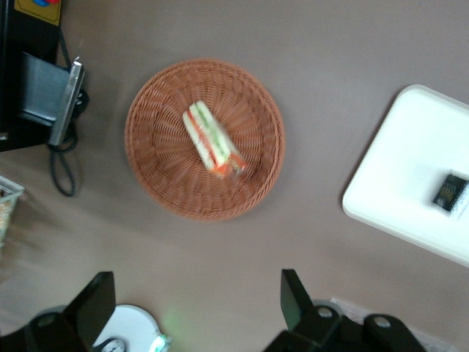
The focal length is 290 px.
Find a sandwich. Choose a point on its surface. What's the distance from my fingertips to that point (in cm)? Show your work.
Where the fingertips would meet: at (215, 270), depth ≈ 16.3 cm
Sandwich: at (212, 139), depth ≈ 46.4 cm
Forward = object depth − fingertip depth = 46.4 − 16.3 = 30.1 cm
Right of the fingertips ≈ -2.8 cm
Down from the fingertips ≈ -11.8 cm
Distance = √(forward² + right² + down²) = √(30.1² + (-2.8)² + (-11.8)²) = 32.5 cm
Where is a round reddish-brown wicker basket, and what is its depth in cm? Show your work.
Pixel: (157, 182)
Opposite edges: (169, 66), (242, 212)
Span in the image = √((242 − 169)² + (212 − 66)²) = 163 px
True span ≈ 29.2 cm
Depth = focal length × true span / span in the image = 290 × 29.2 / 163 = 52.0 cm
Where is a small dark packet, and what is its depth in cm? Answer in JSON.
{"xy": [451, 193], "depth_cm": 52.8}
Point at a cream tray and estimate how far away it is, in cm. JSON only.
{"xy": [400, 191], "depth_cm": 56.4}
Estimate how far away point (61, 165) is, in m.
0.603
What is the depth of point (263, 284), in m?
0.642
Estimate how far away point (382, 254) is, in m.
0.601
